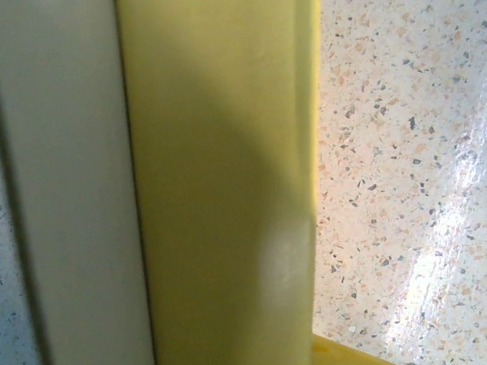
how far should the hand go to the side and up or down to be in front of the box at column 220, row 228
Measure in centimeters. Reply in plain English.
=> 0.2 cm to the left and 4.7 cm up, roughly.
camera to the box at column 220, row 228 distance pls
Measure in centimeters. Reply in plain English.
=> Approximately 5.3 cm.
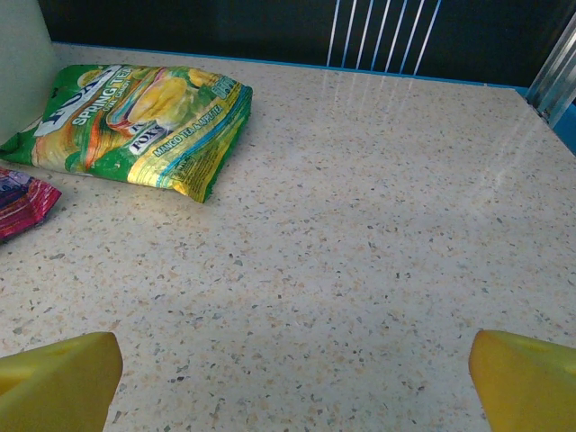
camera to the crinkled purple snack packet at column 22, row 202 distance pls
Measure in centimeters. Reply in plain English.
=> Approximately 20.3 cm.
